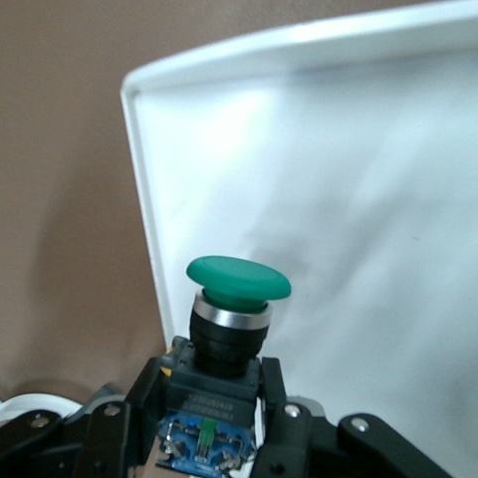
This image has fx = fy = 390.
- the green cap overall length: 0.037 m
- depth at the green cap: 0.133 m
